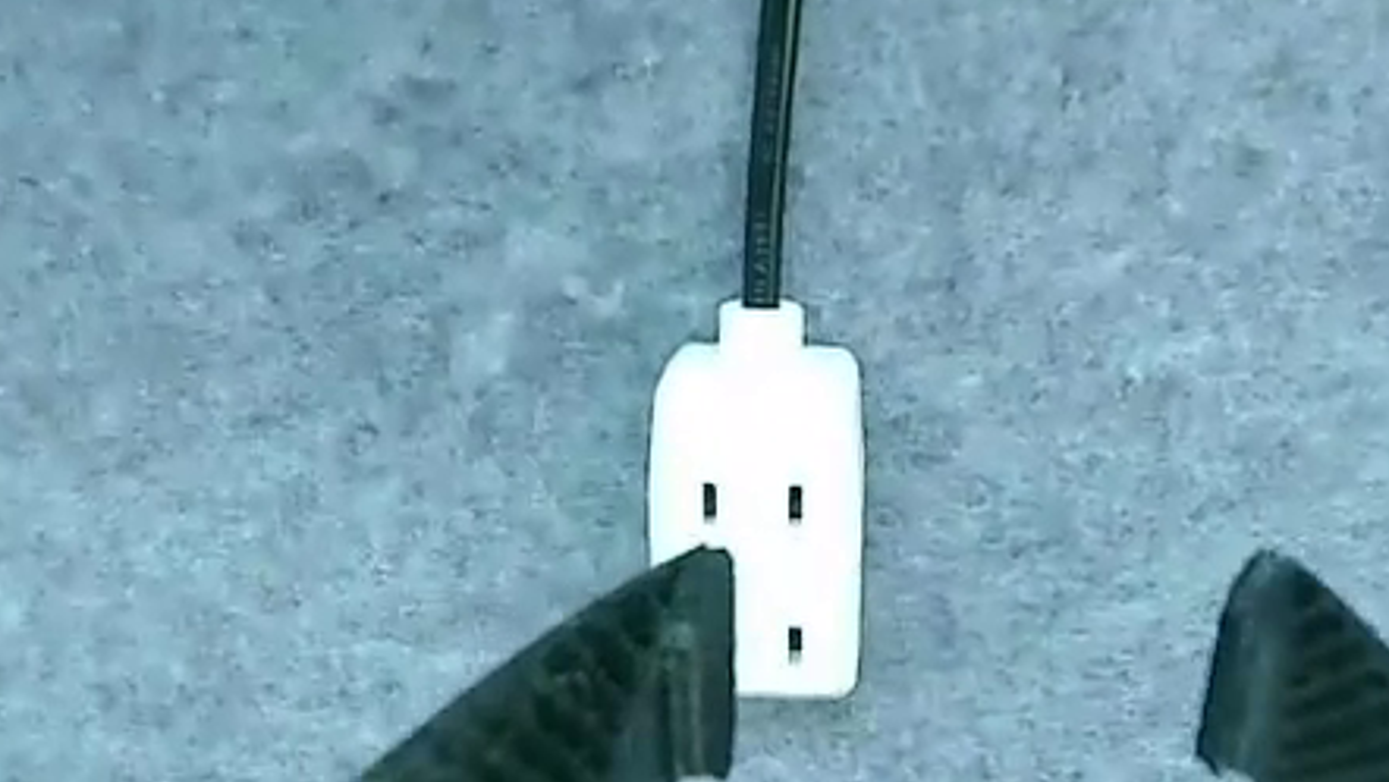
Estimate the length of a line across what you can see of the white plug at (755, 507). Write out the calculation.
Real size: about 5.7 cm
Edge pixels: (755, 309), (755, 695)
Apparent size = 695 - 309 = 386 px
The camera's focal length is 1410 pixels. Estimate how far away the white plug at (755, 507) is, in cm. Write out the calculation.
Distance from the camera = focal length * real size / apparent size = 1410 * 5.7 / 386 = 20.8 cm
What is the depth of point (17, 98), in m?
0.20
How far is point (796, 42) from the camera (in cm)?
19.1
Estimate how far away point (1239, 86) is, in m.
0.19
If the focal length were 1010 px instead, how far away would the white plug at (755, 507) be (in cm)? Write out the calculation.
Distance from the camera = focal length * real size / apparent size = 1010 * 5.7 / 386 = 14.9 cm
